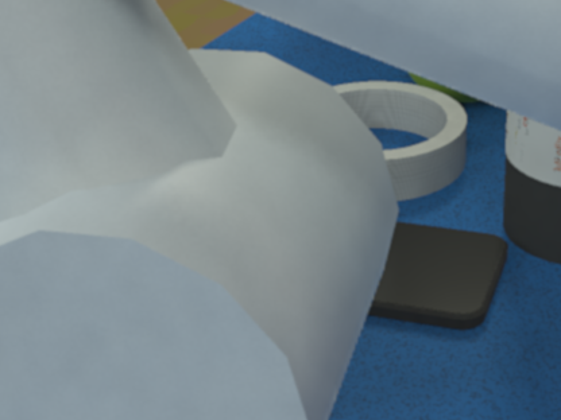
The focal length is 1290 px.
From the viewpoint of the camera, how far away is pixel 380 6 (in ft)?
0.809

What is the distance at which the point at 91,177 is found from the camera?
0.903 ft

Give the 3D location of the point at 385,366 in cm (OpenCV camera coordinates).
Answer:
(4.3, 6.4, 53.0)

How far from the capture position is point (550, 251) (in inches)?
23.30

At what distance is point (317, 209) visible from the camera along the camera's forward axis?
300mm

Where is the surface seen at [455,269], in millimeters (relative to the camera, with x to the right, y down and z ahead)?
(77, 27, 577)

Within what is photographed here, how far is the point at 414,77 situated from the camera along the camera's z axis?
736 mm

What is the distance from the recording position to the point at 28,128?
271 mm

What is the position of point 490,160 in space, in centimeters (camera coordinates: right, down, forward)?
(11.0, -2.6, 68.4)

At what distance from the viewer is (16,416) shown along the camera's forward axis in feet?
0.948

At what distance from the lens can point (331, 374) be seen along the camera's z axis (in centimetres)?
28.4

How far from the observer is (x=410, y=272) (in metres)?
0.577

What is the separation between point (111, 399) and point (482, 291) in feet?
1.011
